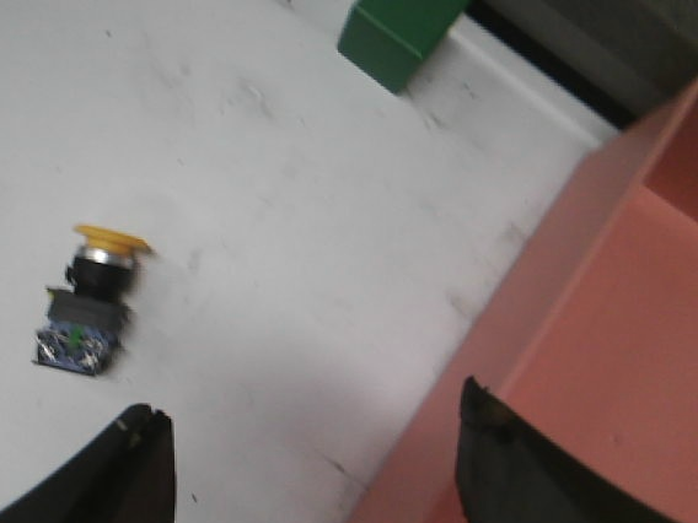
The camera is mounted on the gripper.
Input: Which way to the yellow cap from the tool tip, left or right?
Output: Should be left.
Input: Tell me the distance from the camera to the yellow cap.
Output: About 305 millimeters.
